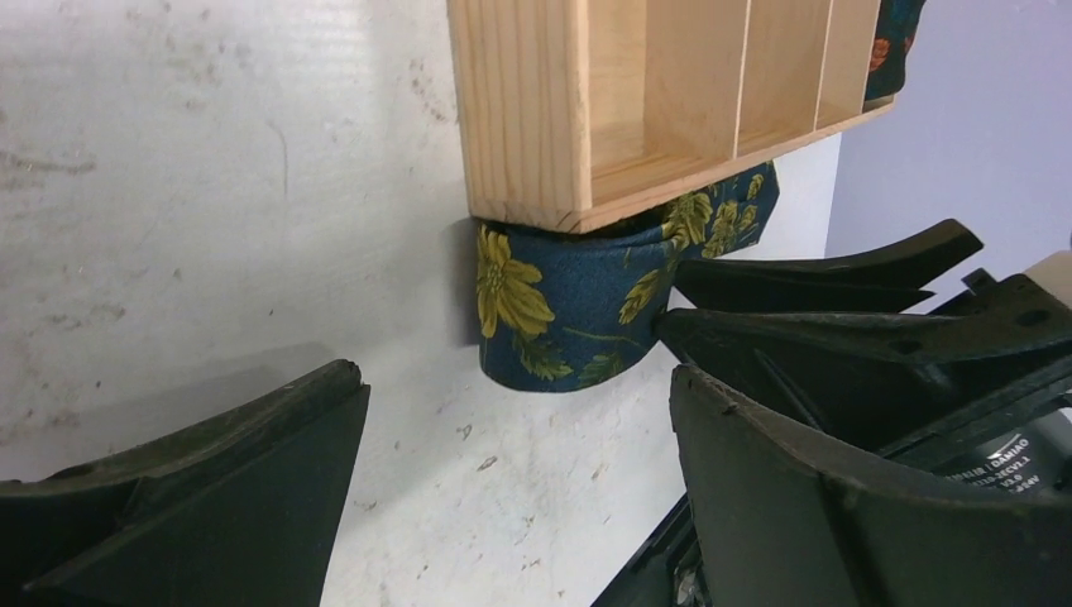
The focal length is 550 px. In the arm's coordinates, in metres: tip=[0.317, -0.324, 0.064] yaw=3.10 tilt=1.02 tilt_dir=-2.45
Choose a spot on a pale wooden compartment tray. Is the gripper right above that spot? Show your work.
Pale wooden compartment tray: pixel (631, 98)
Where the gripper would land: (398, 333)
Gap right in the picture ≈ 0.127 m
Gap up in the picture ≈ 0.082 m
Picture right, in the arm's axes = (cos(yaw), sin(yaw)) = (cos(3.10), sin(3.10)) = (-0.999, 0.042)
Picture up, in the arm's axes = (-sin(yaw), cos(yaw)) = (-0.042, -0.999)
Move = gap right × picture right + gap up × picture up = 0.127 × (-0.999, 0.042) + 0.082 × (-0.042, -0.999) = (-0.130, -0.077) m
New position = tip + move = (0.317, -0.324) + (-0.130, -0.077) = (0.187, -0.401) m
Length of the move = √((-0.130)² + (-0.077)²) = 0.151 m
Lined up (within 0.02 m)? 0.151 ≥ 0.02, so no
